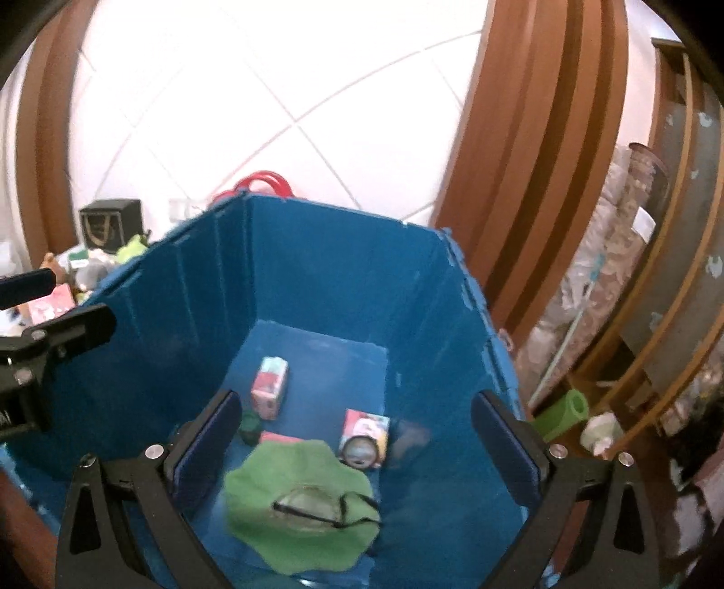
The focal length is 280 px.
Depth estimate for the round dial @ (x=360, y=454), please. Roughly is fine.
39cm.
Looking at this photo, what's the depth of the green hat @ (x=299, y=494)? Roughly is fine.
29cm.
Along the viewing direction, how far away is the spot at pixel (x=292, y=134)? Roughly is fine.
66cm.
Camera distance of the pink carton @ (x=270, y=386)? Roughly is fine.
42cm.
I want to know how far the deep blue bin @ (x=344, y=277) is from the camera. Roughly is fine.
56cm.
Calculate the distance from the round dial @ (x=360, y=454) to the green hat @ (x=299, y=494). Roughly is fine.
12cm.
Can you tell how far the green roll @ (x=566, y=412) is from the camera? Roughly is fine.
83cm.
